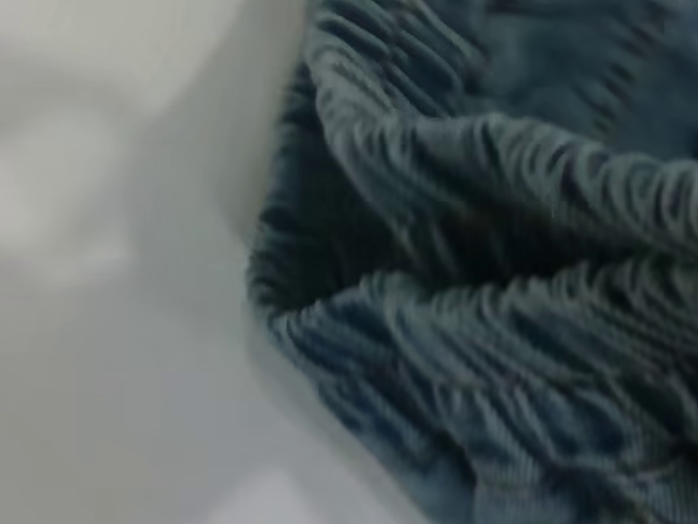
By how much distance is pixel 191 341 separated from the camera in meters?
0.273

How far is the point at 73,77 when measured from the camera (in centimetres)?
25.9

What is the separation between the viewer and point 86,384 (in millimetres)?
262

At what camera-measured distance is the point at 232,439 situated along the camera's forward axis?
0.278 meters

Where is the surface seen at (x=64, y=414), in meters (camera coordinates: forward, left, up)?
(0.260, 0.065, -0.035)

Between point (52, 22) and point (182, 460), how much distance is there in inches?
4.24

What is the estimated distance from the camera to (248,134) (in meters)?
0.278

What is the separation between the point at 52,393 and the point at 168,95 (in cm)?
7.5

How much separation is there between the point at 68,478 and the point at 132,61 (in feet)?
0.323

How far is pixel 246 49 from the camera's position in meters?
0.277

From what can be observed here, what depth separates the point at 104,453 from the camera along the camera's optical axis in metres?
0.265

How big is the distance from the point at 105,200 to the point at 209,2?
5.5 cm

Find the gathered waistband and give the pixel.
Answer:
(579, 248)

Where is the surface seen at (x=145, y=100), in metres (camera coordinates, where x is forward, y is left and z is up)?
(0.266, 0.048, 0.039)

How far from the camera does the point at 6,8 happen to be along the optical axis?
253 millimetres
